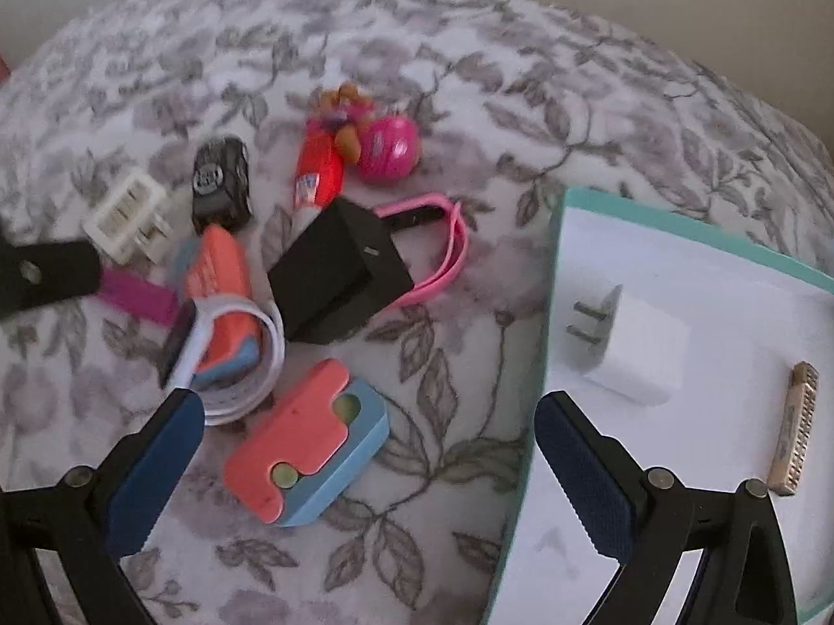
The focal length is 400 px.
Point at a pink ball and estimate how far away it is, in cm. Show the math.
Position in the image: (389, 141)
Opposite edges: (388, 115), (388, 183)
Span in the image = 183 - 115 = 68 px
Physical span: about 3.5 cm
Distance from the camera = focal length * physical span / span in the image = 400 * 3.5 / 68 = 20.6 cm
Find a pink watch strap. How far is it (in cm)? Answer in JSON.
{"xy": [432, 206], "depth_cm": 18.6}
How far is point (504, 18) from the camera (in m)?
0.297
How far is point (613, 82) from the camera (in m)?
0.248
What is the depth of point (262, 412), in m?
0.164
